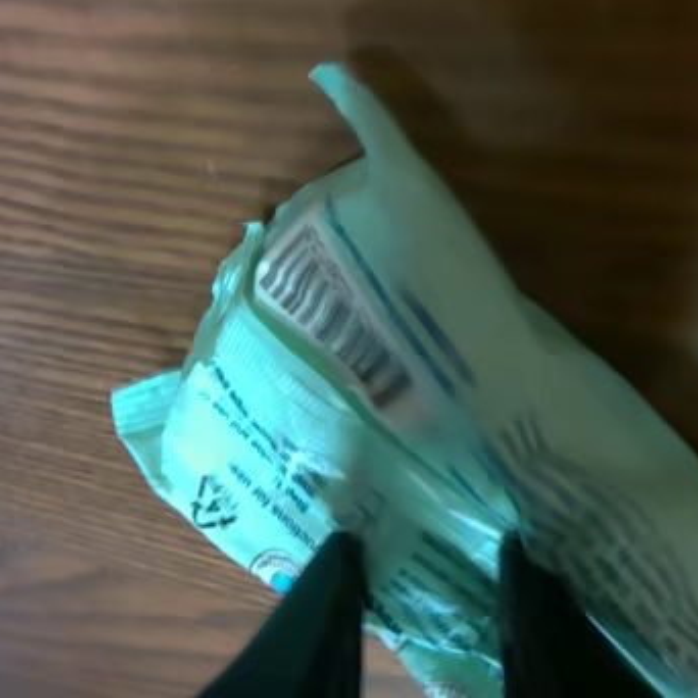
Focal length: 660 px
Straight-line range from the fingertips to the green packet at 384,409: 2.8 cm.
